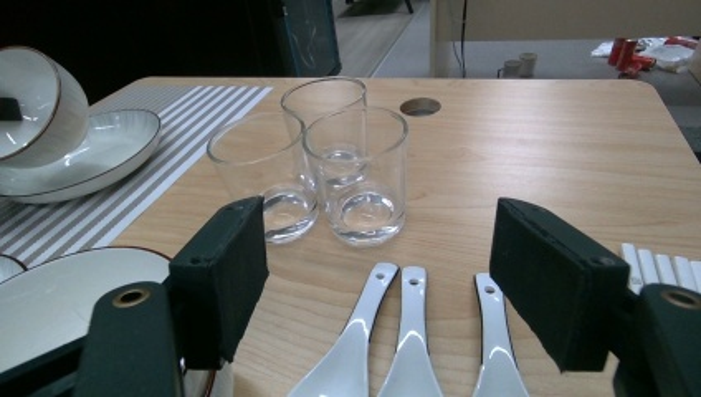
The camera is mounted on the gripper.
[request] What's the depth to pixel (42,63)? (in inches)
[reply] Roughly 14.2 in.
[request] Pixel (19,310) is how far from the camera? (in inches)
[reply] Roughly 6.5 in.
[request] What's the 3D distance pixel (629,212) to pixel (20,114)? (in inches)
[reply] Roughly 22.6 in.
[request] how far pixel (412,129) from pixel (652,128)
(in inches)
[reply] Roughly 9.1 in.
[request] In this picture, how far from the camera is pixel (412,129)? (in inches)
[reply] Roughly 15.8 in.
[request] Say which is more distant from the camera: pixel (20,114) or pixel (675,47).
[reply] Pixel (675,47).
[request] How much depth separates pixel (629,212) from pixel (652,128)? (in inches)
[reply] Roughly 3.0 in.
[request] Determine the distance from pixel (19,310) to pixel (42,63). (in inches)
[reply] Roughly 12.3 in.
